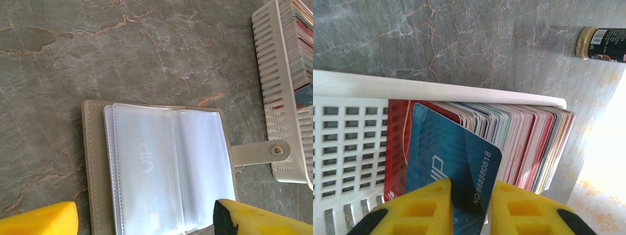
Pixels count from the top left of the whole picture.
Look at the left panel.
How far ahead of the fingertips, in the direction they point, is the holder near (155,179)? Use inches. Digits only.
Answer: 2.3
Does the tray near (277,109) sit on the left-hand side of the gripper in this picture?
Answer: No.
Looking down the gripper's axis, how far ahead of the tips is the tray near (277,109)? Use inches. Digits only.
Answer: 8.0
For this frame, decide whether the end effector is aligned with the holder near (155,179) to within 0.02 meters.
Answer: No.
